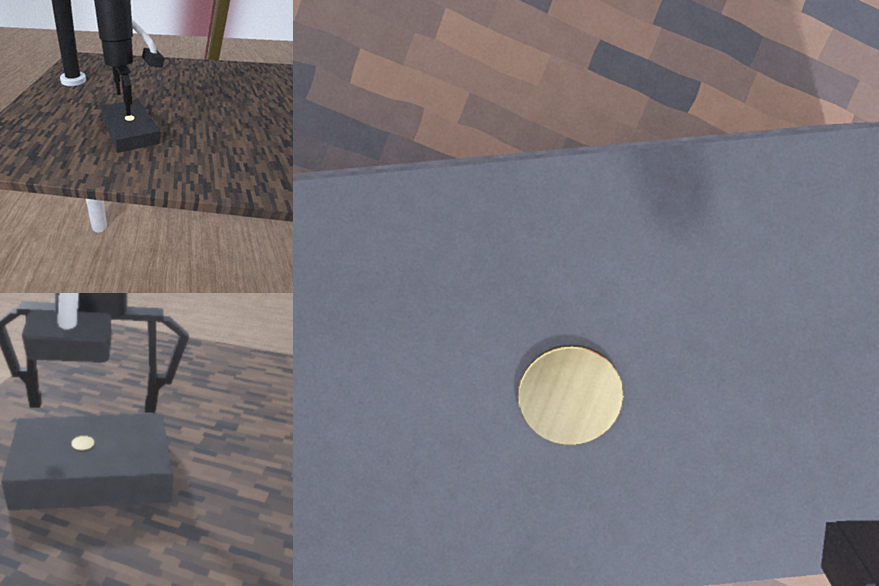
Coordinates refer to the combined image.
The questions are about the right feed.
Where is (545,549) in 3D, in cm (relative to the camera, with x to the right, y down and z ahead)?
(-1.0, 6.4, 15.8)

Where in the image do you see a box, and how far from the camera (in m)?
(480, 269), 0.140 m

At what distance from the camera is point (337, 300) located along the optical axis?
139mm

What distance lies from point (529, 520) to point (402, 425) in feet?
0.13

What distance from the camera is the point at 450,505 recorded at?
0.15 metres

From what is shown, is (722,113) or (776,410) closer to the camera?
(776,410)

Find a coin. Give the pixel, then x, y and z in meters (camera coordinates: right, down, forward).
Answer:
(569, 394), at (-0.004, 0.023, 0.146)

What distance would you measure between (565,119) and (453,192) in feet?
0.17

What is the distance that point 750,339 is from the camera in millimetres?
149

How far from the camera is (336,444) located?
0.15m

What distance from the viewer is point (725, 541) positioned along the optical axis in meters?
0.16

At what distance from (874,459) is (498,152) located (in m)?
0.12

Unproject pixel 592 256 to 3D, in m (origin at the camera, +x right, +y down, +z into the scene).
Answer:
(0.001, -0.008, 0.141)

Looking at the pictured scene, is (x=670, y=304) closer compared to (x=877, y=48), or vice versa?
(x=670, y=304)

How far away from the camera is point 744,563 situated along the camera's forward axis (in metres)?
0.16

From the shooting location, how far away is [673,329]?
5.77 inches

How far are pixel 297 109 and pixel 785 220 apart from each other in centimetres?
12.9

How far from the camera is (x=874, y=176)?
5.58 inches
